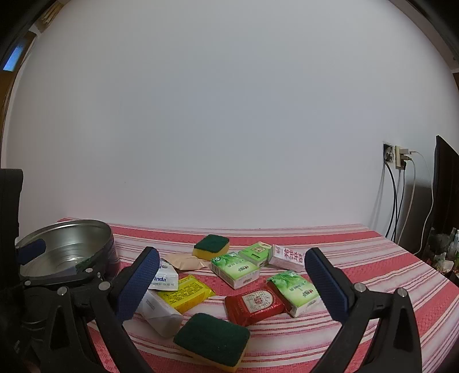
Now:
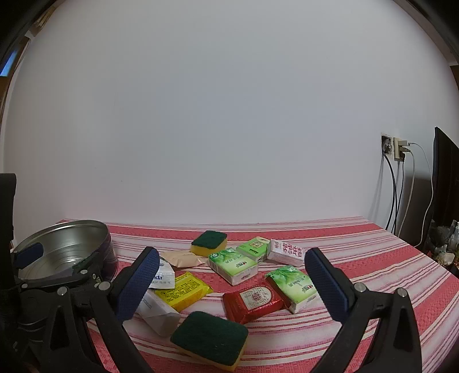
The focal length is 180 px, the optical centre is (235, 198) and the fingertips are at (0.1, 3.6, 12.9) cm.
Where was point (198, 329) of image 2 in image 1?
[200, 331]
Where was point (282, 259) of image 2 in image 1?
[283, 264]
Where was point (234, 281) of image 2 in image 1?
[236, 285]
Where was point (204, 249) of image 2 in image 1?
[206, 253]
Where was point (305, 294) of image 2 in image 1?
[305, 298]
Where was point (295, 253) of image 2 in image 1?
[296, 259]
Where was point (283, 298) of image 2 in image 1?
[284, 302]
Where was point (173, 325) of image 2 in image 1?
[176, 326]
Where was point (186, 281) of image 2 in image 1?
[188, 284]
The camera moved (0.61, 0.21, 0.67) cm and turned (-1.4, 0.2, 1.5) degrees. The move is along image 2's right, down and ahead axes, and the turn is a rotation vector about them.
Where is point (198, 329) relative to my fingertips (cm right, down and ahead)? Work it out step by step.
Same point in image 1: (200, 331)
Lens distortion: too large to triangulate
Depth ≈ 14.4 cm
Right of the camera ≈ -3.8 cm
Down from the camera ≈ 13.4 cm
From the fingertips = (right, down, depth) − fingertips = (-3.8, 13.4, 14.4) − (0.1, 3.6, 12.9) = (-3.9, 9.8, 1.5) cm
If I closed now, would that point be between the fingertips? no
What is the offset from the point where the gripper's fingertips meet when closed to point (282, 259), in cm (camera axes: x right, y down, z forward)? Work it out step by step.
Same point in image 1: (283, 264)
Lens distortion: small
Corrected for the turn = (283, 264) rotated by (1.4, -0.2, -1.5) degrees = (284, 258)
Disparity in x = 284 − 282 = 2 px, too small to triangulate
Depth ≈ 31.8 cm
Right of the camera ≈ 8.7 cm
Down from the camera ≈ 11.5 cm
From the fingertips = (right, down, depth) − fingertips = (8.7, 11.5, 31.8) − (0.1, 3.6, 12.9) = (8.6, 7.9, 18.9) cm
If I closed now, would that point be between the fingertips? no
